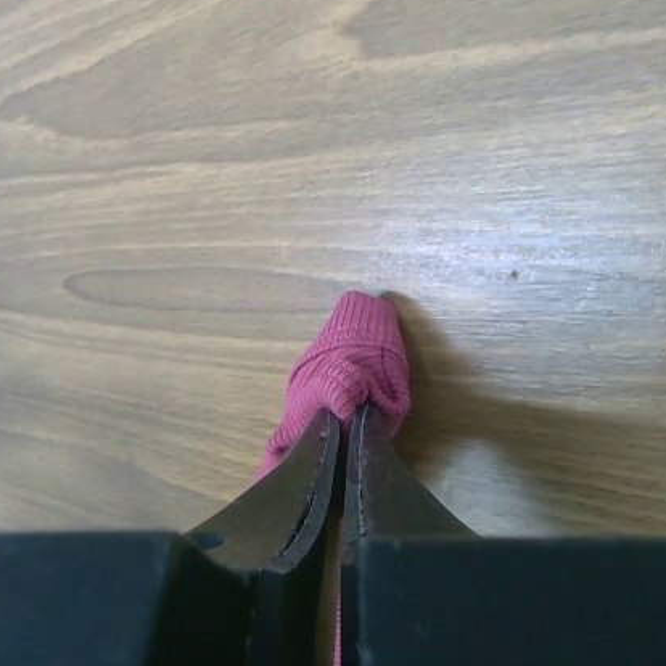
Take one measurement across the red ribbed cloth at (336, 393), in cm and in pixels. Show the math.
True size ≈ 3.0 cm
Endpoints: (289, 377), (405, 416)
Apparent size = √((405 − 289)² + (416 − 377)²) = 122 px
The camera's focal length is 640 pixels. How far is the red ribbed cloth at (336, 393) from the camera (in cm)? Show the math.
Depth = focal length × true size ÷ apparent size = 640 × 3.0 ÷ 122 = 15.7 cm
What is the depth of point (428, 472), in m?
0.167
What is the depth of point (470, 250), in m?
0.155
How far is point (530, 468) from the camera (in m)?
0.152
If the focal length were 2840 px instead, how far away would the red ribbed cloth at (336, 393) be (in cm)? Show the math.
Depth = focal length × true size ÷ apparent size = 2840 × 3.0 ÷ 122 = 69.8 cm
